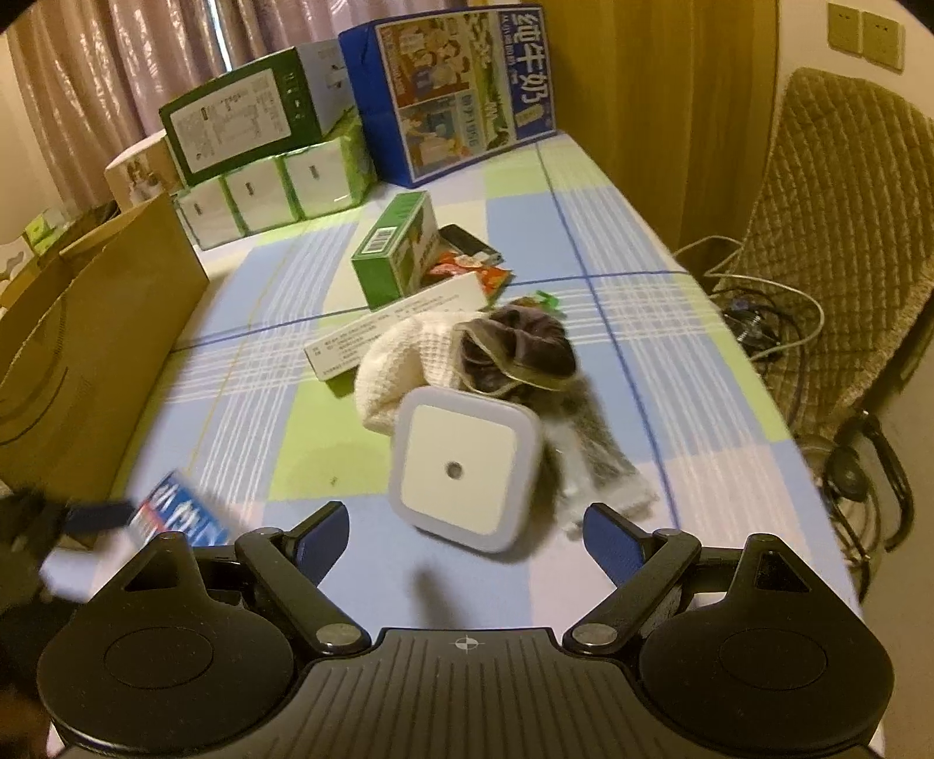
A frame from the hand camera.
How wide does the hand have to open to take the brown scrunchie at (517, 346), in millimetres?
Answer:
55 mm
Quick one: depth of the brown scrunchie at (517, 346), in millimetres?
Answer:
198 mm
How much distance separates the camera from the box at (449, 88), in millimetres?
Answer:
439 mm
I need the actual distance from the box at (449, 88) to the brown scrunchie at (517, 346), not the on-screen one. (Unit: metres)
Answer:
0.439 m
